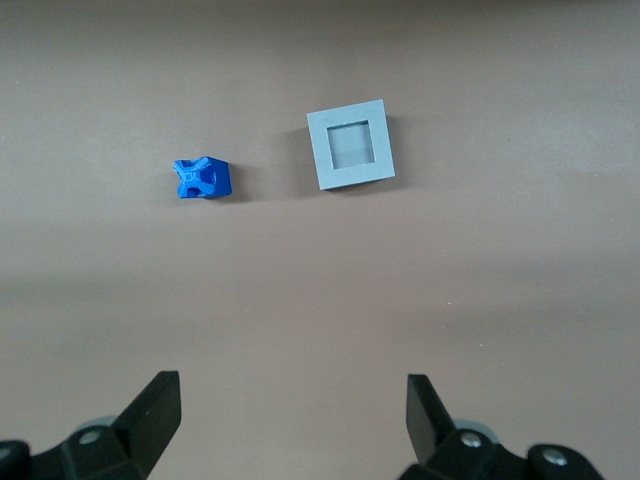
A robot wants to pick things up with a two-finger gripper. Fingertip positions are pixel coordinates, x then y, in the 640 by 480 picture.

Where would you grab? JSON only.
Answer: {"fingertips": [[200, 206], [201, 150]]}

